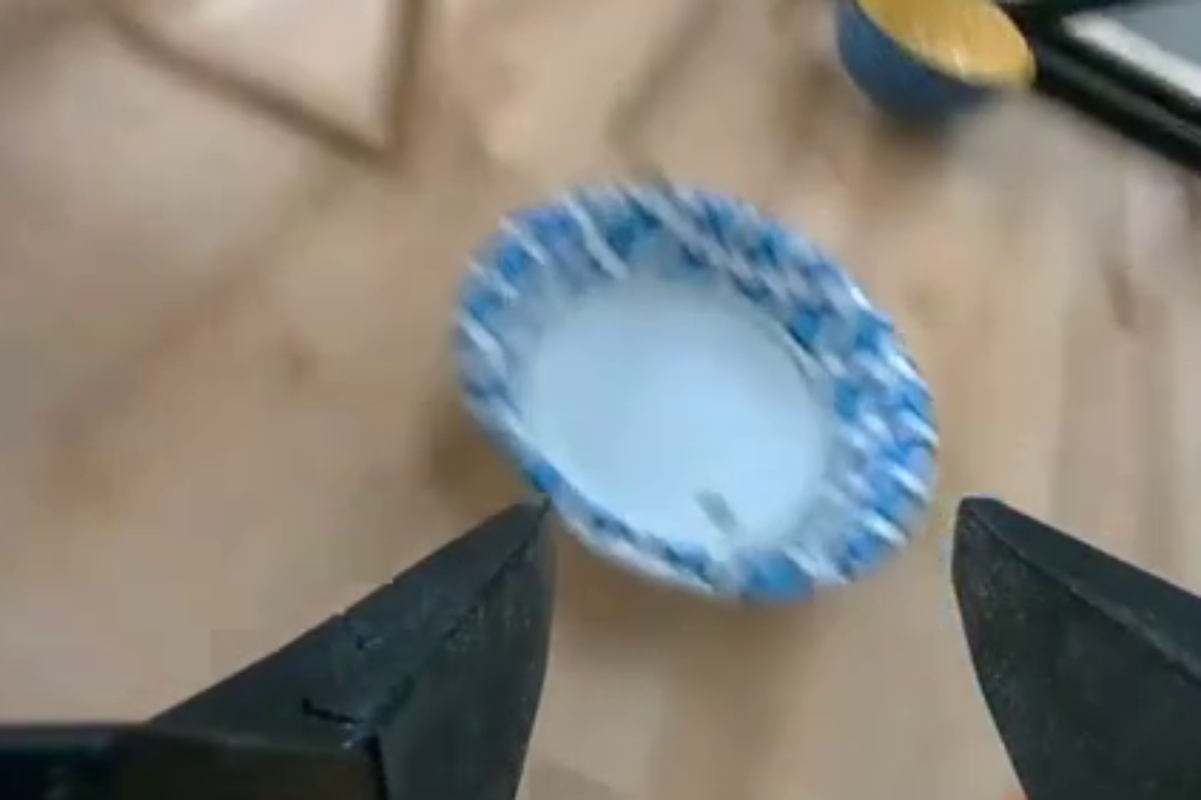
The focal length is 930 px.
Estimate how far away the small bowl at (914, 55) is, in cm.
53.7
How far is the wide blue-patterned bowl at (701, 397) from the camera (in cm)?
34.6
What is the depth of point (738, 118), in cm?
51.9
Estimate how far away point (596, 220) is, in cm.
37.2
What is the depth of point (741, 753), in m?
0.301
